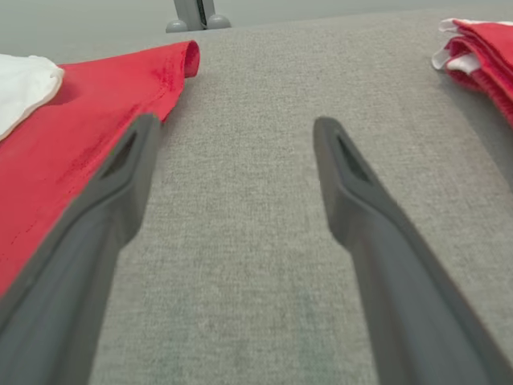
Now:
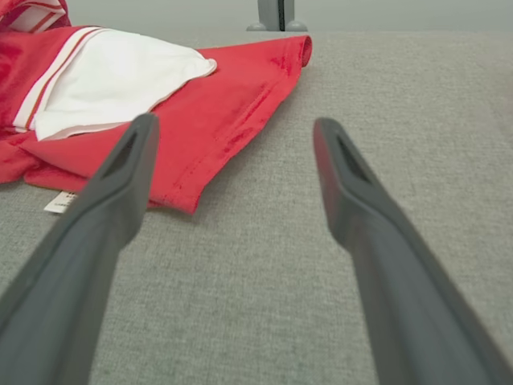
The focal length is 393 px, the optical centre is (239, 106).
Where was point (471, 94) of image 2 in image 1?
[379, 89]
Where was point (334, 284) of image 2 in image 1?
[202, 376]
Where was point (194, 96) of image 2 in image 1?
[37, 137]
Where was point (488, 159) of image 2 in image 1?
[395, 170]
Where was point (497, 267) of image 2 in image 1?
hidden
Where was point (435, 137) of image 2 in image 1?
hidden
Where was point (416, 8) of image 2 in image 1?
out of view
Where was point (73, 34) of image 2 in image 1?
out of view
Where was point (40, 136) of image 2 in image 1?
out of view
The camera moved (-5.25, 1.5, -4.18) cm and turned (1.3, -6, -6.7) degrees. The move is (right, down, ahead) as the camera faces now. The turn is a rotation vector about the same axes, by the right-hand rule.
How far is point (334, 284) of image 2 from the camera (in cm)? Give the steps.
In image 1: (202, 376)
Lens distortion: small
Corrected for the turn = (202, 376) rotated by (-1.3, 6, 6.7) degrees = (211, 383)
Shift in x = 211 − 334 = -123 px
Pixels from centre = 211 − 239 = -28 px
Depth = (focal length × move right − pixels from centre × move ahead) ÷ shift = (393 × (-5.25) − (-28) × (-4.18)) ÷ (-123) = (-2063.25 − 117.04) ÷ (-123) = -2180.29 ÷ (-123) = 17.7 cm
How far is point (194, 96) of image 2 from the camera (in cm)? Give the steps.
In image 1: (37, 137)
Lens distortion: small
Corrected for the turn = (37, 137) rotated by (-1.3, 6, 6.7) degrees = (84, 124)
Shift in x = 84 − 194 = -110 px
Pixels from centre = 84 − 239 = -155 px
Depth = (focal length × move right − pixels from centre × move ahead) ÷ shift = (393 × (-5.25) − (-155) × (-4.18)) ÷ (-110) = (-2063.25 − 647.9) ÷ (-110) = -2711.15 ÷ (-110) = 24.6 cm
